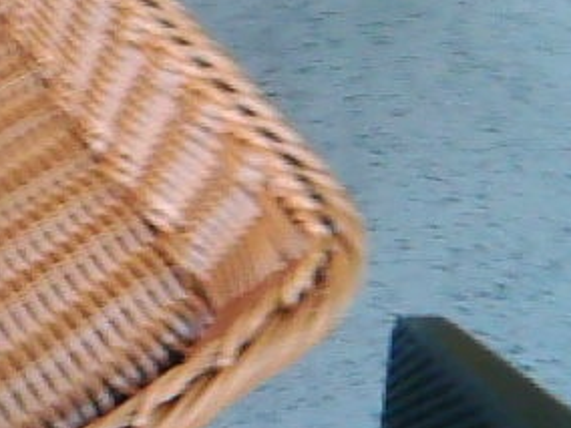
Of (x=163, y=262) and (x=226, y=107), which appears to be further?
(x=163, y=262)

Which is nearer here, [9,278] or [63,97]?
[9,278]

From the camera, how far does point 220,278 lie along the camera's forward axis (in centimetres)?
30.3

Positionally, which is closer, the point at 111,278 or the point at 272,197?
the point at 272,197

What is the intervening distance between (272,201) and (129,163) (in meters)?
0.071

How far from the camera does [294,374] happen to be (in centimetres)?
31.2

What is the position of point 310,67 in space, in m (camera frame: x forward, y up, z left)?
(0.375, 0.056, -0.010)

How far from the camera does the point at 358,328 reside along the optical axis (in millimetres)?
320

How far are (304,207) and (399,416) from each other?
15.2 cm

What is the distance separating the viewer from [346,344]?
317mm

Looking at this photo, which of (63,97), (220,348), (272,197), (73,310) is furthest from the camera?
(63,97)

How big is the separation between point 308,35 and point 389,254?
0.327 feet

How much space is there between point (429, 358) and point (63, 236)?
9.20 inches

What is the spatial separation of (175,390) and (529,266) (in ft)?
0.455

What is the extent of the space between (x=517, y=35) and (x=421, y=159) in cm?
6.7

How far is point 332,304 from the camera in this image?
25.3 centimetres

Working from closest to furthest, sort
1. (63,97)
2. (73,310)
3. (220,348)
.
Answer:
1. (220,348)
2. (73,310)
3. (63,97)

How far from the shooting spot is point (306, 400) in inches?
12.11

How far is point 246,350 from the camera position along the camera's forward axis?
24.7cm

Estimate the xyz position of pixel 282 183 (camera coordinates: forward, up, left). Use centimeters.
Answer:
(27.1, 0.8, 0.1)

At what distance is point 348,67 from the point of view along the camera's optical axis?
0.375m

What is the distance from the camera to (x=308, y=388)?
31.0 cm

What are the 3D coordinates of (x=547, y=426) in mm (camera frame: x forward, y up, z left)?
(91, -18, -22)
